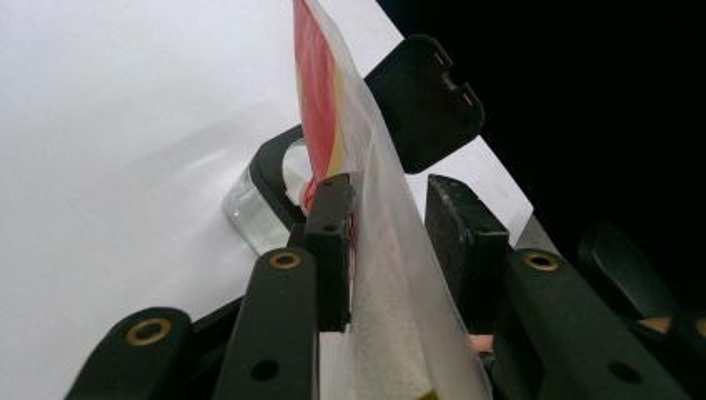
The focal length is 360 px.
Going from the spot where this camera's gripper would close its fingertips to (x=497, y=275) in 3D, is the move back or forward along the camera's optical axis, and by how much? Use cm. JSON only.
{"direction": "back", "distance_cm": 3.1}

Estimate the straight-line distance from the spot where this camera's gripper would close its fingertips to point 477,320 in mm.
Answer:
43

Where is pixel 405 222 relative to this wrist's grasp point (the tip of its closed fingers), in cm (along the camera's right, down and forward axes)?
(0.3, 0.4, -2.2)

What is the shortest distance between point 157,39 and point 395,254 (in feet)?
0.991

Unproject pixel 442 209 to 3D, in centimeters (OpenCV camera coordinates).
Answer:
(2.4, 0.2, 9.7)

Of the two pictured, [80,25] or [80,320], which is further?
[80,25]

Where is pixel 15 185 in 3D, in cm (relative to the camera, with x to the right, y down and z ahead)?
(-19.9, -0.9, 21.2)

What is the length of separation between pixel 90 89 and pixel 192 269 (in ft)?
0.477

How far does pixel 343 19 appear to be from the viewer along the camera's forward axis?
1.382 feet

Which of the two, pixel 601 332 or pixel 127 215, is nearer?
pixel 601 332

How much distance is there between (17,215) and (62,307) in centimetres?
5.9

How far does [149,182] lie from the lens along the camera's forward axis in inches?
9.93

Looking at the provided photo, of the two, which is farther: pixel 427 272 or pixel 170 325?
pixel 427 272

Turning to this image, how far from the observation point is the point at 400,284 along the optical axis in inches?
3.16

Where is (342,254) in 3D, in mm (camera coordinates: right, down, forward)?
(-2, 12, 81)

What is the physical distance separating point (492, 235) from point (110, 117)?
274 mm

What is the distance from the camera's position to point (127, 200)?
0.790ft

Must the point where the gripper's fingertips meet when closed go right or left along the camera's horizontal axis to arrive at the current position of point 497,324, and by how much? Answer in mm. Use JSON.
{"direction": "right", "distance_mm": 22}

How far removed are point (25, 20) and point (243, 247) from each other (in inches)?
8.37

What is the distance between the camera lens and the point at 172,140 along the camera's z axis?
27.0cm

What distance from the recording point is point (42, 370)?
192 mm

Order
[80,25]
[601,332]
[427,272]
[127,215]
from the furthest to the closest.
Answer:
1. [80,25]
2. [127,215]
3. [427,272]
4. [601,332]

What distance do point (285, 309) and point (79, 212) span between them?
0.751ft

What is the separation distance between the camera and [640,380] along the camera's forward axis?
0.159ft

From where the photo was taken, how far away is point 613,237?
0.391 meters

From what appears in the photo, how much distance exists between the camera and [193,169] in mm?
272

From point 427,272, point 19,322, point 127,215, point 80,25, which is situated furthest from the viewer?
point 80,25
